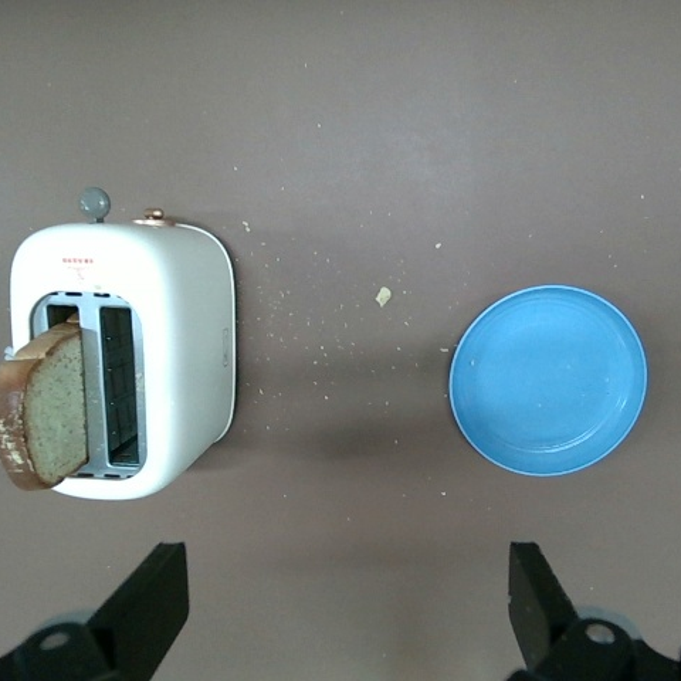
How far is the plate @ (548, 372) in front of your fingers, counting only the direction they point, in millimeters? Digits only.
409
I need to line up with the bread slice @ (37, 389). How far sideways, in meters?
0.227 left
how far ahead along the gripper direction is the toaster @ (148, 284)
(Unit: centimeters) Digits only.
25.6
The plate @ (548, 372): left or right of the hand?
right
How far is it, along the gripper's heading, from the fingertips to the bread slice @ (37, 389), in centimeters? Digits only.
20.9
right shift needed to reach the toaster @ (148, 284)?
no
